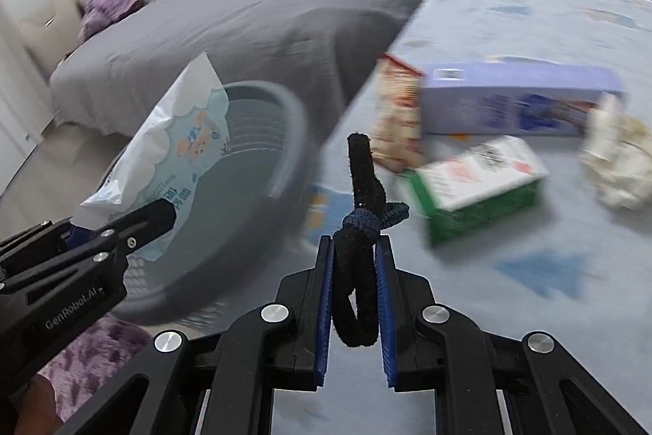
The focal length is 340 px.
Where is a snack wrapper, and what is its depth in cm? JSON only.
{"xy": [395, 118], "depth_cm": 23.2}
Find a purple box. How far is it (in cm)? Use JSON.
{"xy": [518, 105], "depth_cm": 21.7}
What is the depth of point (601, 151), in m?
0.164
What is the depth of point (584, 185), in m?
0.191
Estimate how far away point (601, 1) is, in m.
0.354
